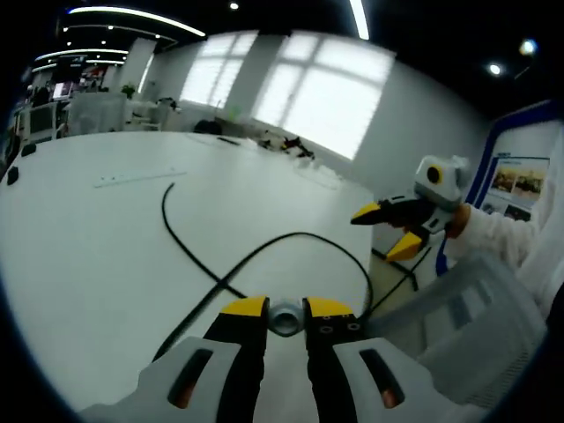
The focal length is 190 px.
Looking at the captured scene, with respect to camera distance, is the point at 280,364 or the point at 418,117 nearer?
the point at 280,364

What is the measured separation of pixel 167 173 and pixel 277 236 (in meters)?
0.366

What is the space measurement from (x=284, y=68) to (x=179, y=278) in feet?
9.877

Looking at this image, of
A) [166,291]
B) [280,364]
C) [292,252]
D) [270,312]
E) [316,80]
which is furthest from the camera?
[316,80]

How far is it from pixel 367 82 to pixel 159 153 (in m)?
2.476

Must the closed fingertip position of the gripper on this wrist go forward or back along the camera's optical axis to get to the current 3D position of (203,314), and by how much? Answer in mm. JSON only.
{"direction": "forward", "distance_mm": 71}

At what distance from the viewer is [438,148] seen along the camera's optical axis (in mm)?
1620

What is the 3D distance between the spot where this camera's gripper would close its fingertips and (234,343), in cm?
6.1

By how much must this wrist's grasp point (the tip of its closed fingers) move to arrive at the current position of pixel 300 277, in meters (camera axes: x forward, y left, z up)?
(0.202, -0.026, -0.056)

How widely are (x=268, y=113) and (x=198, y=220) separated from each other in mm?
2639

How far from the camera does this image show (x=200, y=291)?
0.703 ft

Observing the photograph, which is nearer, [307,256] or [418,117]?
[307,256]

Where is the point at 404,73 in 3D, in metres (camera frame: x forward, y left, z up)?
(1.520, -1.564, 1.805)

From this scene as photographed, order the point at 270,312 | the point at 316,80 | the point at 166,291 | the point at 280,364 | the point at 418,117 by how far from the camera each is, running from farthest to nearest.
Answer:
the point at 316,80 > the point at 418,117 > the point at 166,291 > the point at 280,364 > the point at 270,312

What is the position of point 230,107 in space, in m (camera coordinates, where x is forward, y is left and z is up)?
(2.730, 0.918, 1.802)

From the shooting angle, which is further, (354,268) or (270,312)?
(354,268)

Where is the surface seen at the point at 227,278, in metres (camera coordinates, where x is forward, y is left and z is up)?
(0.250, 0.082, -0.094)

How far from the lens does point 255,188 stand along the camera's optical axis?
61.1cm

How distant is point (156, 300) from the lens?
169 mm

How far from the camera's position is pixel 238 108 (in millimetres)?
2679

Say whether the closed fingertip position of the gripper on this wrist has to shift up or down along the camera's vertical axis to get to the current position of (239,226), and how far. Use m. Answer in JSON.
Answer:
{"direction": "up", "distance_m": 0.029}

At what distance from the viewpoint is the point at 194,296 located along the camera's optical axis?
0.664ft

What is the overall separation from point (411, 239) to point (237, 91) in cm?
332.2

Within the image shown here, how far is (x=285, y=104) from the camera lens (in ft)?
7.778

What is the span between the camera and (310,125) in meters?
2.319

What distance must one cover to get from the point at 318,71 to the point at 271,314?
9.308ft

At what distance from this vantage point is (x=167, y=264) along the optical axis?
0.733ft
